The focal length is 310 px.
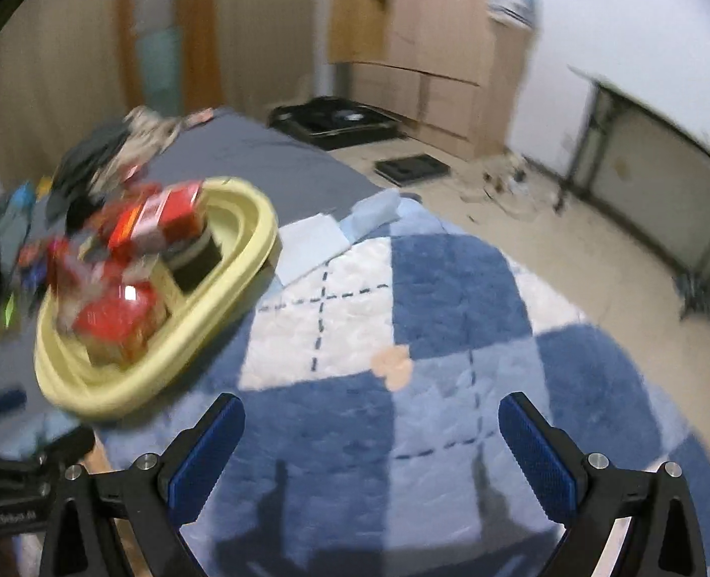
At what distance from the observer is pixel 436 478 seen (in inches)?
5.49

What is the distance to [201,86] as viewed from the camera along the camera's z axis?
4.283ft

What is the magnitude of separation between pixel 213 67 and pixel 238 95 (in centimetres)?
27.7

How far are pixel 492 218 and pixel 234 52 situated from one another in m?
1.672

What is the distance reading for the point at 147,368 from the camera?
0.522 feet

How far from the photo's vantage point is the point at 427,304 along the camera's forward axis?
220mm

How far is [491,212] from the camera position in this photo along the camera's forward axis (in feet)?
3.804

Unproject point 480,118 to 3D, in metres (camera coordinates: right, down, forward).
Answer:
(0.638, -0.892, 1.345)

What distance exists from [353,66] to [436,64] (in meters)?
0.694

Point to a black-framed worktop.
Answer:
[670,162]

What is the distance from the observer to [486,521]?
116 millimetres

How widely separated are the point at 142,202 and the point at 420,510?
0.326 meters

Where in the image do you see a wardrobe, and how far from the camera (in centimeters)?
[417, 46], 130.2 centimeters

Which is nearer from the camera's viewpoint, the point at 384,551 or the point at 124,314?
the point at 384,551

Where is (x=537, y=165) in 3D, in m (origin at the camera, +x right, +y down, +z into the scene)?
(1.058, -0.738, 1.496)

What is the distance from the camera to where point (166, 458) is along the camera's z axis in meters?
0.063

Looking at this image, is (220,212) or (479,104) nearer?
(220,212)

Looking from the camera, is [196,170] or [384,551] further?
[196,170]

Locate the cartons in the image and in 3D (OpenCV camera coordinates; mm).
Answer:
[162,216], at (-155, -59, 210)

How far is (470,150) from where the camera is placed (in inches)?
57.70
